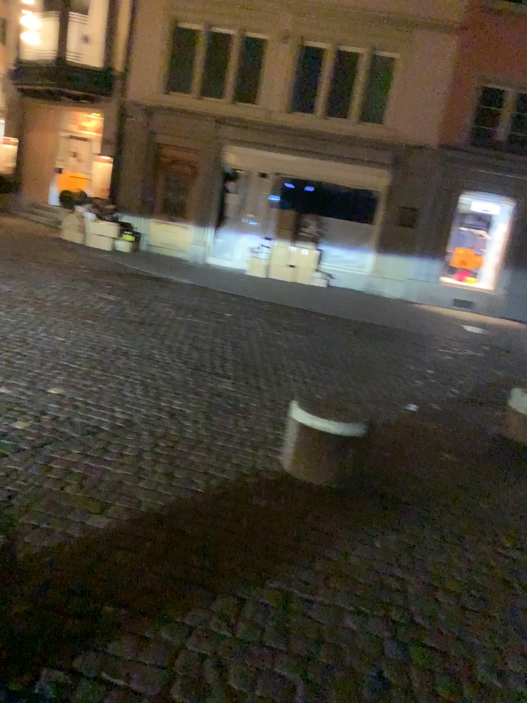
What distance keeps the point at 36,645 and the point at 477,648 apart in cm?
150

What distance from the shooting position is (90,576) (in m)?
2.13

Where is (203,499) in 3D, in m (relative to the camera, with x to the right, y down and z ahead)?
(-0.29, 0.77, 2.86)

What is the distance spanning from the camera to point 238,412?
424 centimetres

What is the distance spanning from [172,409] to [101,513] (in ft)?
5.02

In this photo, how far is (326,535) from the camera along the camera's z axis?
2705mm

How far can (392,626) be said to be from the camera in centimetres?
214

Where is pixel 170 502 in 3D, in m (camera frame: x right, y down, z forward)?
(-0.44, 0.76, 2.78)

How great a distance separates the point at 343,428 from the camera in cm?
317

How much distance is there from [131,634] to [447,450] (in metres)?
2.90

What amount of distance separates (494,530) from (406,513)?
456 mm

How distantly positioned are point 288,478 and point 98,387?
1.67 m

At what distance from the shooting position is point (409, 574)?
97.9 inches

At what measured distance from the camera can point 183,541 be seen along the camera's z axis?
8.08 ft

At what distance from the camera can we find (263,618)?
2.06 meters

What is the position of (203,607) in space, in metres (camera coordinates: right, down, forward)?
(-0.21, 0.93, 2.06)

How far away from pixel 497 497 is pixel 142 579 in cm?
224

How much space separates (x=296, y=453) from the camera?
329 centimetres
